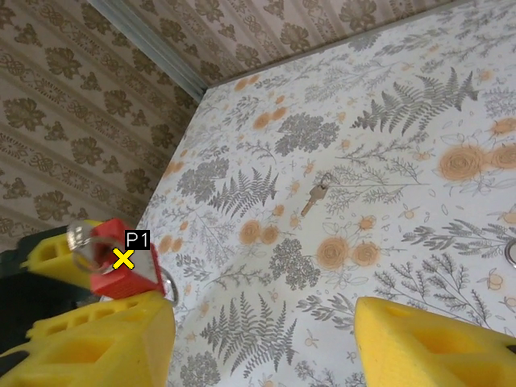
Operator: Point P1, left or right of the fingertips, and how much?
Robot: Left by 7.2 centimeters
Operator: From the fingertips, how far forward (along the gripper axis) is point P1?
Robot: Approx. 6.5 centimeters
